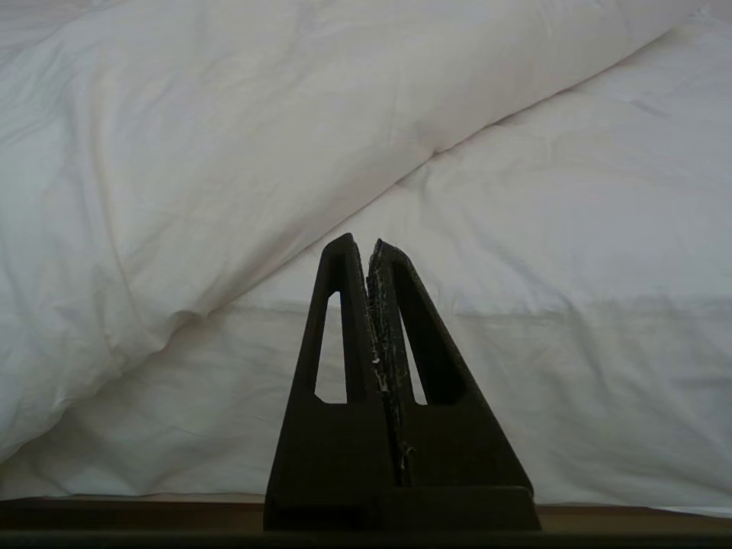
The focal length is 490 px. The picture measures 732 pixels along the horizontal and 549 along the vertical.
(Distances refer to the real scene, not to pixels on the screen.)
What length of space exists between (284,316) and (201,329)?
64 millimetres

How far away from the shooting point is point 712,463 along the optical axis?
42.1cm

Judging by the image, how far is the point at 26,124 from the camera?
1.094 ft

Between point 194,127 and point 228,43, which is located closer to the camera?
point 194,127

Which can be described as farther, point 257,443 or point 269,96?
point 257,443

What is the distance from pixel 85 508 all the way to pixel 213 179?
35.1cm

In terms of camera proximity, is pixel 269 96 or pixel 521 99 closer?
pixel 269 96

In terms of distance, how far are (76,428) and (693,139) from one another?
0.665 meters

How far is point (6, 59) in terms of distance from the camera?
397 millimetres

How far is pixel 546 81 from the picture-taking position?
56.1 centimetres

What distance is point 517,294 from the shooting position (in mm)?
361

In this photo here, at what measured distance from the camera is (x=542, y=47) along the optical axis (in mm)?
520

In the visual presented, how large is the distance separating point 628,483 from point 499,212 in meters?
0.264

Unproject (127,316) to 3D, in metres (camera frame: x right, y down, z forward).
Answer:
(-0.153, 0.027, 0.304)

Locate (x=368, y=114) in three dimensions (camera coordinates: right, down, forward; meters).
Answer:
(0.001, -0.122, 0.379)

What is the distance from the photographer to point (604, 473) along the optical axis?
1.419 feet

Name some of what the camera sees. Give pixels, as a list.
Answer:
- folded band [109,190]

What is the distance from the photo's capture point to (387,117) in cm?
38.5
